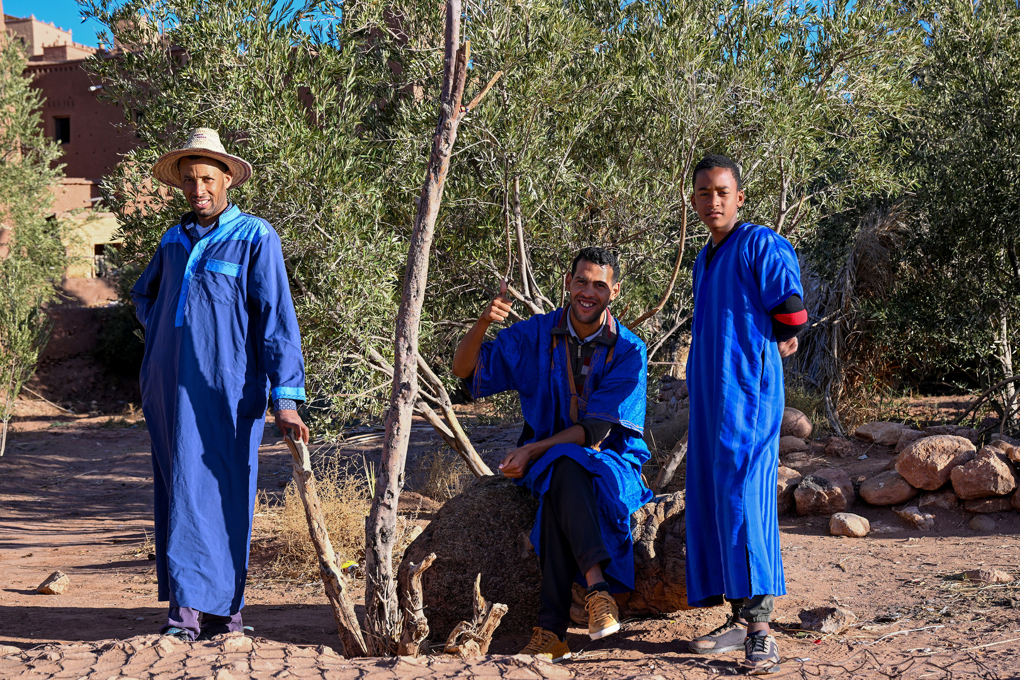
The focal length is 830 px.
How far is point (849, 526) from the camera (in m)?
5.78
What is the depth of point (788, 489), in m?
6.43
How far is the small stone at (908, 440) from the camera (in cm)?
707.4
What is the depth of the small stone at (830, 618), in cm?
357.8
